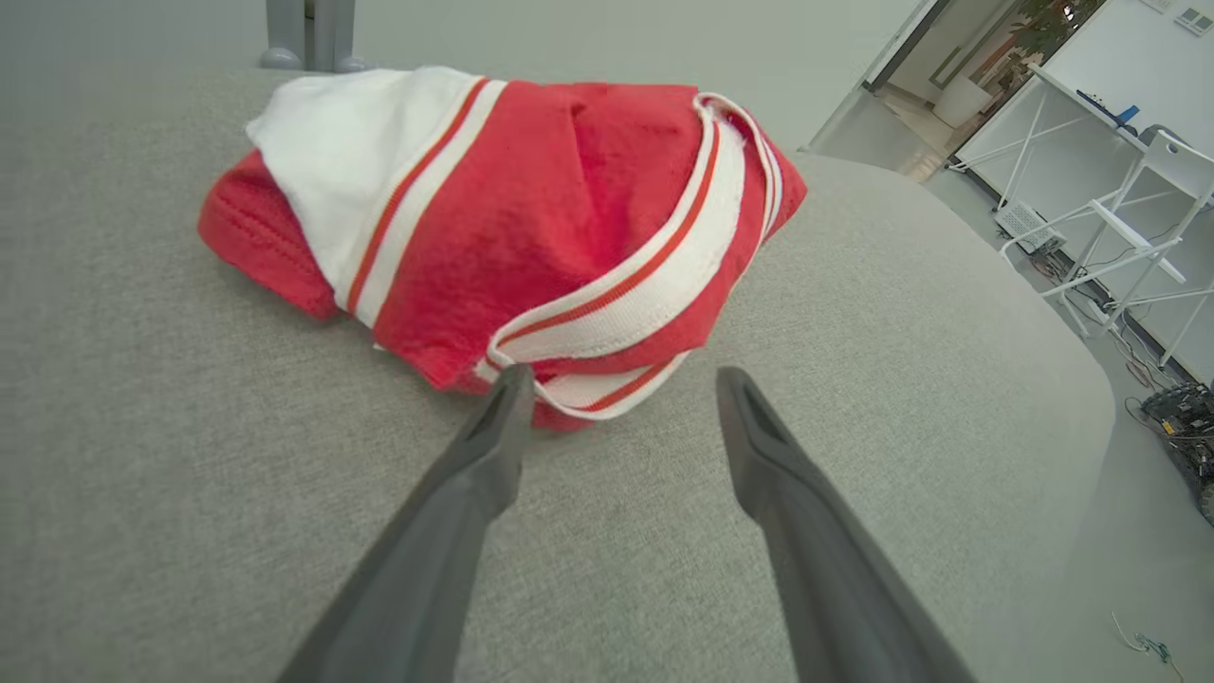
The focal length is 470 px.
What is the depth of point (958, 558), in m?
0.227
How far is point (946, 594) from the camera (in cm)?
20.9
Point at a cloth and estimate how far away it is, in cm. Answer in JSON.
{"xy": [528, 221], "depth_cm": 14.0}
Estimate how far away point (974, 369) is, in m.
0.363
